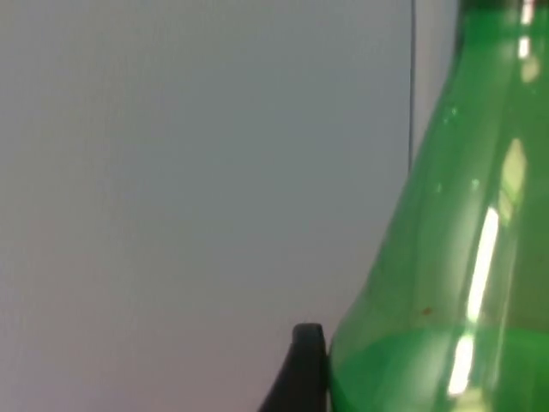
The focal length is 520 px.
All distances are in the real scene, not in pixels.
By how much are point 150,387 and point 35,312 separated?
60mm

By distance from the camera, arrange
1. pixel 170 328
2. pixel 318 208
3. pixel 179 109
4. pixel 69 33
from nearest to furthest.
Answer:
pixel 69 33 < pixel 179 109 < pixel 170 328 < pixel 318 208

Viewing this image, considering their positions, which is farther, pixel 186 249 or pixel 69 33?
pixel 186 249

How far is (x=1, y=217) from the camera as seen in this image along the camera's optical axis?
0.180 m

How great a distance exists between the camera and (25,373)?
19.8 centimetres

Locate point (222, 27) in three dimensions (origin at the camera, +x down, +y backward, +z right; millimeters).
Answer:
(-71, -199, -21)

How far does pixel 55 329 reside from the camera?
199 mm

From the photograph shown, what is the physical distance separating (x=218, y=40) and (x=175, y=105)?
0.096 feet

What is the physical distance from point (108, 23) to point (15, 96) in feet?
0.128

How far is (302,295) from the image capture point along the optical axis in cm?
25.4

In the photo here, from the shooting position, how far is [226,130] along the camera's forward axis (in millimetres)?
211

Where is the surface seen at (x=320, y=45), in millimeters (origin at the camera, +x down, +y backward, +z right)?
(-71, -220, 18)

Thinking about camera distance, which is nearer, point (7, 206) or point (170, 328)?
point (7, 206)

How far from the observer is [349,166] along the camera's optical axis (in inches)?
9.64

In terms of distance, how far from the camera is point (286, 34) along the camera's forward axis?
212 mm

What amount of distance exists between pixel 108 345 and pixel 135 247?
0.042 meters

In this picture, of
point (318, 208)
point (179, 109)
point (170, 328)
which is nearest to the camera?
point (179, 109)

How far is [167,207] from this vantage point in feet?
0.681

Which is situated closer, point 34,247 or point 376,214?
point 34,247

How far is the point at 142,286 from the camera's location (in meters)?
0.212

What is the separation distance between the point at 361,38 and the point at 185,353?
156 mm

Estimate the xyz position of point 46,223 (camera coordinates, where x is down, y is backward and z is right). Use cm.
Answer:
(0.3, -18.7, -8.2)

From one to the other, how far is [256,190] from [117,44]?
7.9cm
